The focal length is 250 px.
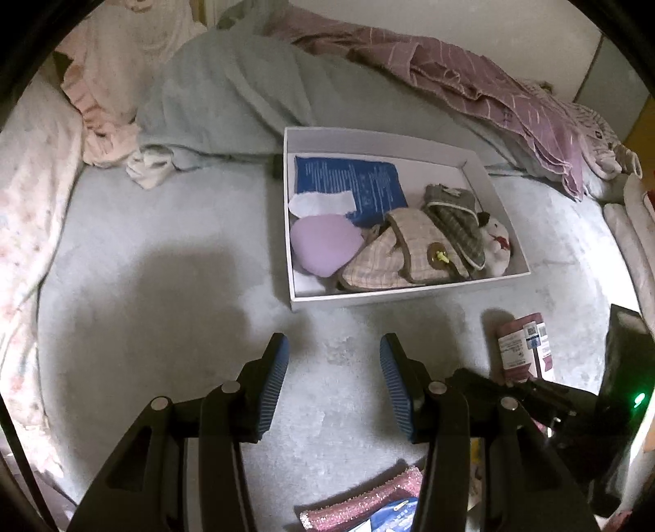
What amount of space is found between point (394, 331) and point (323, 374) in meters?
0.072

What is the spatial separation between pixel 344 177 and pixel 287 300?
14.9 cm

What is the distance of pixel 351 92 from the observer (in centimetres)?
24.7

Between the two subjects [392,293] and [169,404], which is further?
[392,293]

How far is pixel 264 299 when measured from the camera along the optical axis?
0.214 metres

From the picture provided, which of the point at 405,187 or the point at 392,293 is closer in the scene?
the point at 392,293

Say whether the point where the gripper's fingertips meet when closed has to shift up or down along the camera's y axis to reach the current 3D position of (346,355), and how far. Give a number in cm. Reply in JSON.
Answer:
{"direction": "down", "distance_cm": 3.2}

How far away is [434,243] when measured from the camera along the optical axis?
0.665 ft

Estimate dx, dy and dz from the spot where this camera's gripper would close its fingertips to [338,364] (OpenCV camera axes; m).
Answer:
(0.005, 0.038, 0.065)

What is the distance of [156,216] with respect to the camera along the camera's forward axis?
242 millimetres

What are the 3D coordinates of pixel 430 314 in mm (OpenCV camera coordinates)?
(93, 38, 223)

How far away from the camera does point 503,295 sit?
244 millimetres

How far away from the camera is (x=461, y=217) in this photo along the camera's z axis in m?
0.215

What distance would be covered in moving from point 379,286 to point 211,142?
262mm

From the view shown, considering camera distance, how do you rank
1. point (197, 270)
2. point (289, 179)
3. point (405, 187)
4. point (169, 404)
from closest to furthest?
point (169, 404), point (197, 270), point (289, 179), point (405, 187)

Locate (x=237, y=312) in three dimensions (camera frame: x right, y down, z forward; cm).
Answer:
(-8.3, 3.3, 20.5)

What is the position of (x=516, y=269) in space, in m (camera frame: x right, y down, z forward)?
(0.222, -0.006, 0.246)

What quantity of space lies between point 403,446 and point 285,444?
3.78 inches

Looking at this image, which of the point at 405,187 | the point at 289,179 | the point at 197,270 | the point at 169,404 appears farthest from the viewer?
the point at 405,187

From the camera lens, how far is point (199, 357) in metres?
0.183

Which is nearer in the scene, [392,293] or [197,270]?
[392,293]

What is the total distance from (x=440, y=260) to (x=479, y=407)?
152 millimetres

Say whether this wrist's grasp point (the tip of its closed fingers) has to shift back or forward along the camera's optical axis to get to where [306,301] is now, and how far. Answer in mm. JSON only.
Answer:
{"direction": "forward", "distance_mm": 51}

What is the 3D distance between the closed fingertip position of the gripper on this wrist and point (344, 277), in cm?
6.6

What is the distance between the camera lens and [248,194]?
0.267 metres

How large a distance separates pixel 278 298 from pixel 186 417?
153 mm

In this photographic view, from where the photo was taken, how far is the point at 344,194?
0.254 m
